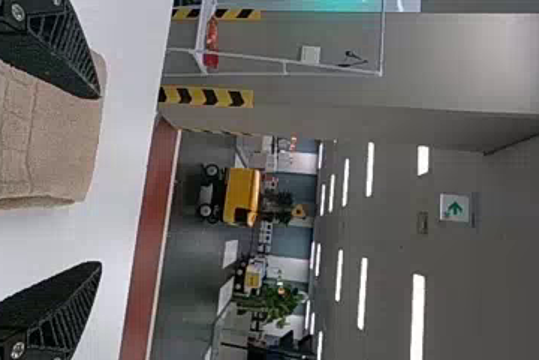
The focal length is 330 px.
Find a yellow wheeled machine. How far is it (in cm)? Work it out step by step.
Pixel: (229, 191)
Edges: (226, 223), (233, 168)
Size in the image = sqrt((233 - 226)^2 + (223 - 168)^2) = 55 px
Physical size: about 73.8 cm
Distance from the camera = focal length * physical size / size in the image = 330 * 73.8 / 55 = 442.8 cm
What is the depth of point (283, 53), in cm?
229.7
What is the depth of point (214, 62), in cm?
214.5
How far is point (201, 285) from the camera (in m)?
4.615
